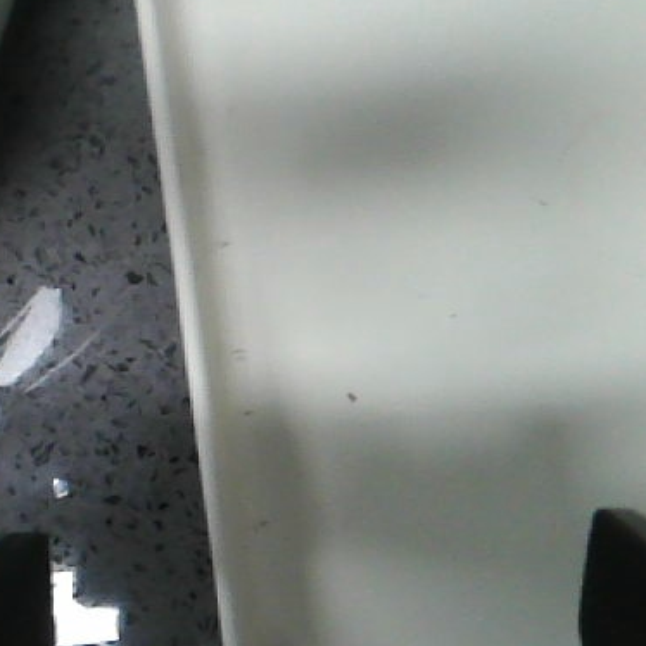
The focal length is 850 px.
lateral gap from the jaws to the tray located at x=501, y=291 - Right by 36 millimeters
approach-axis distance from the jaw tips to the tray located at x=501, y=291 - 53 millimeters
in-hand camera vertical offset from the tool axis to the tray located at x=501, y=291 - Up by 26 millimeters
